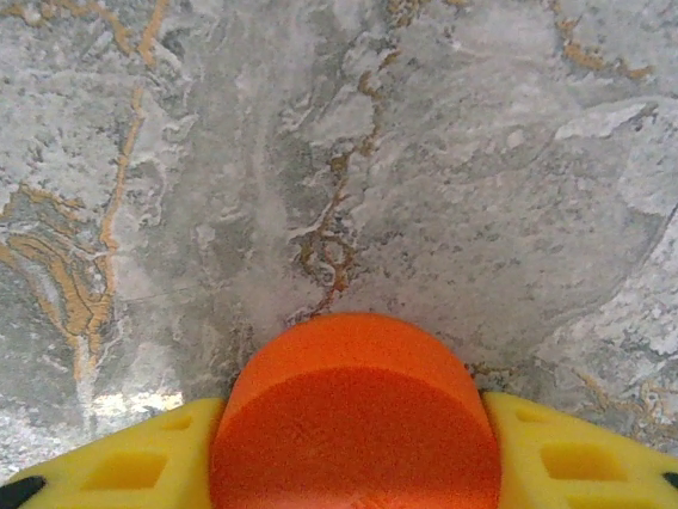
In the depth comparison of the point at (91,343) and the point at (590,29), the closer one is the point at (590,29).
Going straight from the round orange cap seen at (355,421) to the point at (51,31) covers 3.1 in.
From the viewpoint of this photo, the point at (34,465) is 2.7 in away.
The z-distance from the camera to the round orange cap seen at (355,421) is 2.9 in.
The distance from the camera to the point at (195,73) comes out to 3.0 in.
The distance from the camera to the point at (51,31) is 2.9 in.
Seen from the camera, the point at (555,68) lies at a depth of 2.9 in.
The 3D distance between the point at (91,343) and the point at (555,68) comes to 3.9 in.
